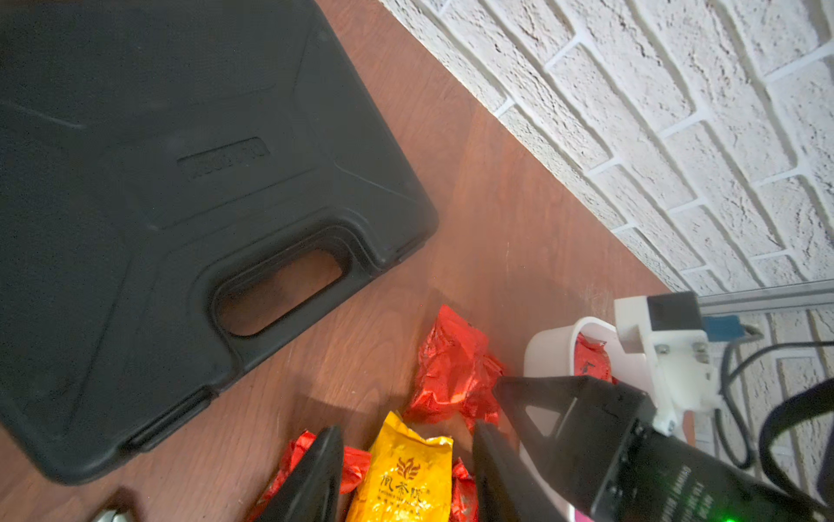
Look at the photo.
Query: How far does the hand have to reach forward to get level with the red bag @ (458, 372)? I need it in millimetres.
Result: Around 122 millimetres to go.
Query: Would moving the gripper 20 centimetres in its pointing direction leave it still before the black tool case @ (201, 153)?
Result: No.
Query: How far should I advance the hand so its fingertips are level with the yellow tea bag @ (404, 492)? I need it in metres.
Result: About 0.049 metres, forward only.
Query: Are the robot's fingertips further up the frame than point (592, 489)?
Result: Yes.
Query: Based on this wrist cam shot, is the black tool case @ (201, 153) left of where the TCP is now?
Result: Yes.
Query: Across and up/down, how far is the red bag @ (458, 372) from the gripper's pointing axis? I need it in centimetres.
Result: To center the red bag @ (458, 372) on the tool axis, the gripper moves 4.1 centimetres right and 9.8 centimetres down.
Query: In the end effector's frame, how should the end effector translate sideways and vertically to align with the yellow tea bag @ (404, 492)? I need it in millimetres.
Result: The sideways and vertical offset from the gripper's axis to the yellow tea bag @ (404, 492) is 4 millimetres left and 125 millimetres down.
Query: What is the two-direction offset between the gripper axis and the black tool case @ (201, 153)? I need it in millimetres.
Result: The gripper should go 110 millimetres left and 69 millimetres up.
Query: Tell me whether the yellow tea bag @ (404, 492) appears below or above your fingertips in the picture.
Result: In the picture, the yellow tea bag @ (404, 492) is below the fingertips.
